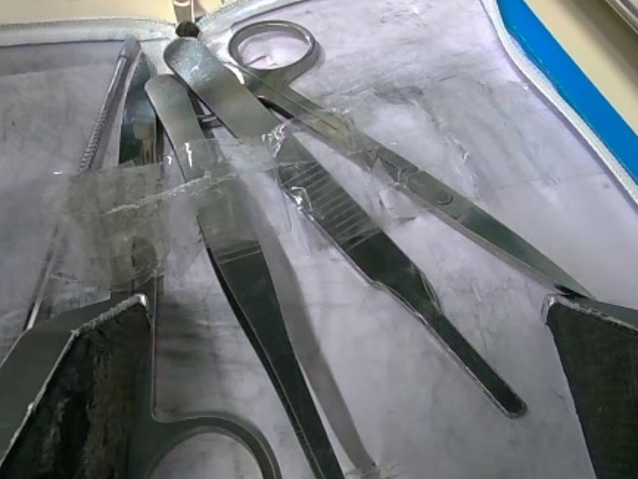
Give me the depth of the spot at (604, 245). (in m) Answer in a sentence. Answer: The distance between the lens and the spot at (604, 245) is 0.117 m.
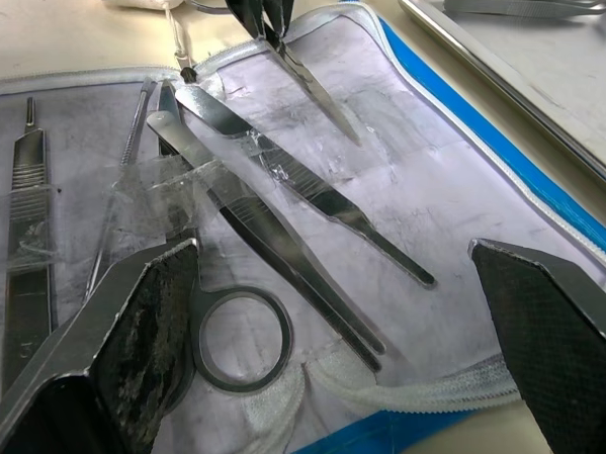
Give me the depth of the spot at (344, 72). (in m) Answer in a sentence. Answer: The distance between the lens and the spot at (344, 72) is 0.171 m.
